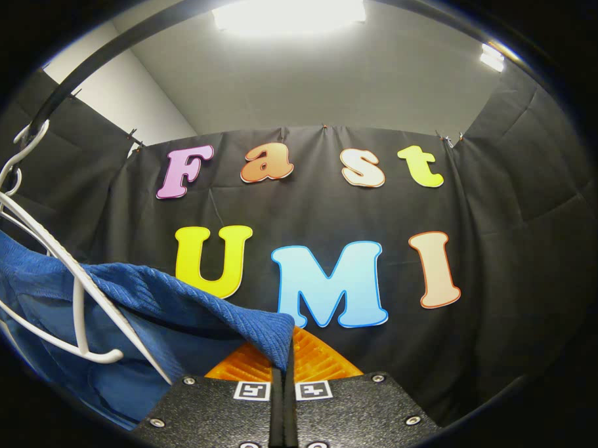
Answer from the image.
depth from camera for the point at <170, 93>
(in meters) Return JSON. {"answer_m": 1.94}
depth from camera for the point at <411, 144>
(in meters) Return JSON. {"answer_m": 0.90}
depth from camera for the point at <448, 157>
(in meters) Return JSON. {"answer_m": 0.86}
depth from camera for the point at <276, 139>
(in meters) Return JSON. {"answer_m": 0.91}
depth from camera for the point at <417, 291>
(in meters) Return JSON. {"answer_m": 0.63}
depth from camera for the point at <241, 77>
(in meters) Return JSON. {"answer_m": 1.86}
